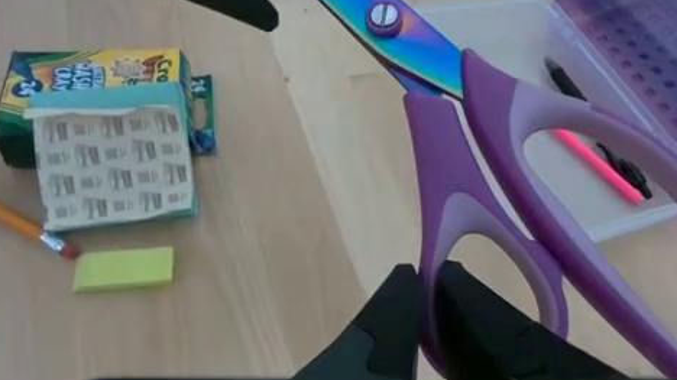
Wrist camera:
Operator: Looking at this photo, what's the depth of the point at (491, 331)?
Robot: Depth: 69 mm.
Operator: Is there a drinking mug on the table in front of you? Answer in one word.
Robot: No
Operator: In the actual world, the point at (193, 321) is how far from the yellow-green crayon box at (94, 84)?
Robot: I get 154 mm.
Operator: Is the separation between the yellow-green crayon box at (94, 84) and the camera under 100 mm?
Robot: nope
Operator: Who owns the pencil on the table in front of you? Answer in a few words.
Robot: Can't tell from the photo
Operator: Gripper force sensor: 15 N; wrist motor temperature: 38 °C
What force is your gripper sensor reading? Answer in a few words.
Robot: 15 N
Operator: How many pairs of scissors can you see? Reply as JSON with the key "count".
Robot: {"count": 1}
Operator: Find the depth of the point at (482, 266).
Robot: Maybe 275 mm.
